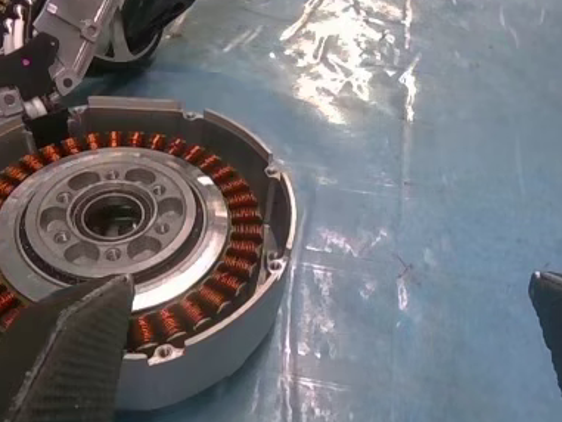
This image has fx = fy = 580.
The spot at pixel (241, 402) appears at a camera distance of 147 mm.
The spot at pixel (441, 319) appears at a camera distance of 171 mm.
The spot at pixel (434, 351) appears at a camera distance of 163 mm.
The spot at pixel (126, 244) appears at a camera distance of 134 mm.
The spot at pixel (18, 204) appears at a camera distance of 141 mm.
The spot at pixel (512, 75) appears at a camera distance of 269 mm.
